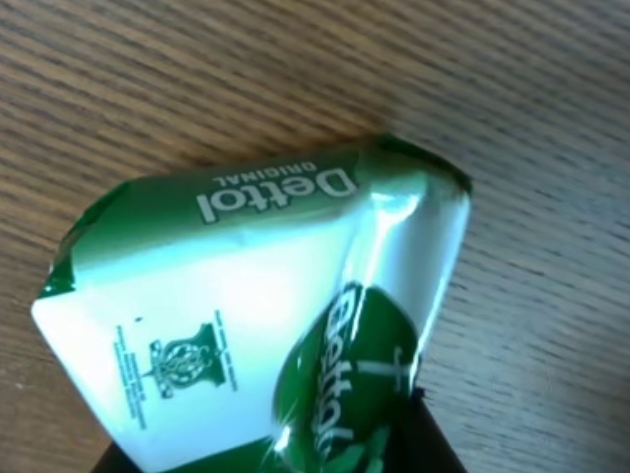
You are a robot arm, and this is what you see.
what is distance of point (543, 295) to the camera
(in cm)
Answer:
It's about 11.4 centimetres away.
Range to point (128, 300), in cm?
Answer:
Estimated at 6.3 centimetres.
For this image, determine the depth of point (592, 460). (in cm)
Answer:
Maybe 14.7 centimetres.
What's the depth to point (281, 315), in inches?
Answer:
That's 2.7 inches.
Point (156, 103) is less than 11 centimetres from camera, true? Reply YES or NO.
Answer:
YES.
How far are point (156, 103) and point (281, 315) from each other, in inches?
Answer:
1.7 inches
